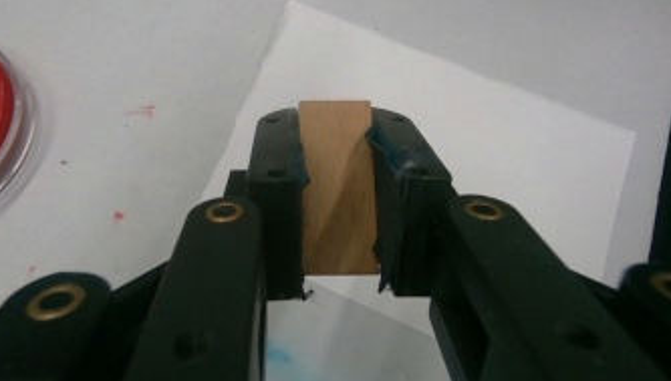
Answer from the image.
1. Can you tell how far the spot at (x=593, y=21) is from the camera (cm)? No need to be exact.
Depth: 20 cm.
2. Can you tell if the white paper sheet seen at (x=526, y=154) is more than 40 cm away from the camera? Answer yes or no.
No
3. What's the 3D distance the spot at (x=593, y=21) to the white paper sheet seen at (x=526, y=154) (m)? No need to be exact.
About 0.08 m, straight-line.
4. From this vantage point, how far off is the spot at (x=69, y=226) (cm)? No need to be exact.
The camera is 15 cm from the spot at (x=69, y=226).
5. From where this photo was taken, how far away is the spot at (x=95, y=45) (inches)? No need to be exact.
I'd estimate 7 in.
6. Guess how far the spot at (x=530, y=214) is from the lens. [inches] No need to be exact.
Roughly 7 in from the viewpoint.
